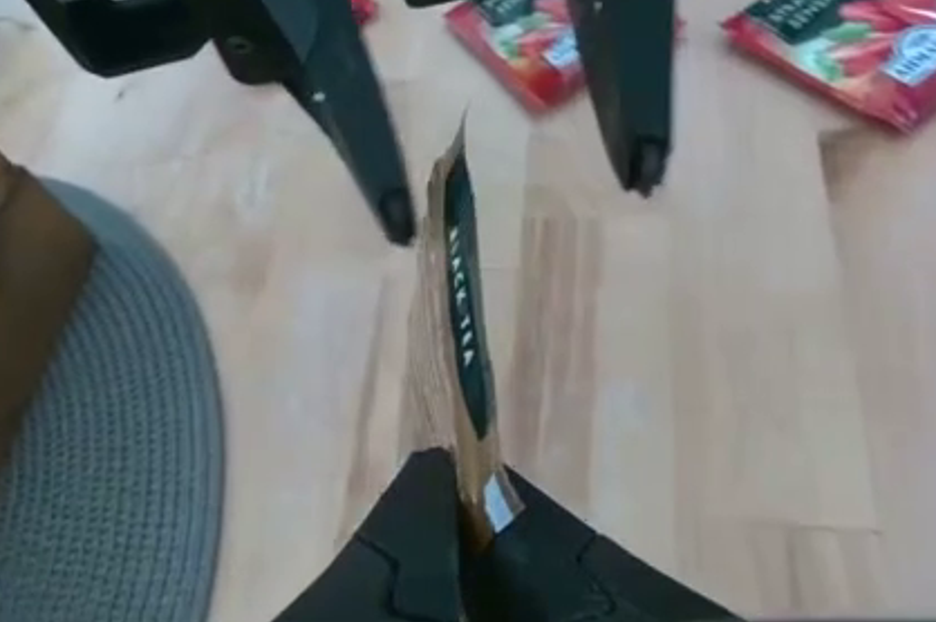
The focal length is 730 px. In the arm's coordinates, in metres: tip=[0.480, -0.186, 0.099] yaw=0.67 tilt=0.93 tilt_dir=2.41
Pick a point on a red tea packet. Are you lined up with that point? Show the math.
Red tea packet: pixel (878, 32)
Spot straight below the gripper: (497, 605)
Offset right in the image ≈ 0.143 m
Offset up in the image ≈ 0.170 m
Image right, in the arm's axes = (cos(yaw), sin(yaw)) = (cos(0.67), sin(0.67)) = (0.784, 0.621)
Image up, in the arm's axes = (-sin(yaw), cos(yaw)) = (-0.621, 0.784)
Move = offset right * image right + offset up * image up = 0.143 * (0.784, 0.621) + 0.170 * (-0.621, 0.784) = (0.007, 0.222) m
New position = tip + move = (0.480, -0.186) + (0.007, 0.222) = (0.487, 0.036) m
Length of the move = sqrt(0.007^2 + 0.222^2) = 0.222 m
Lined up (within 0.02 m)? 0.222 >= 0.02, so no
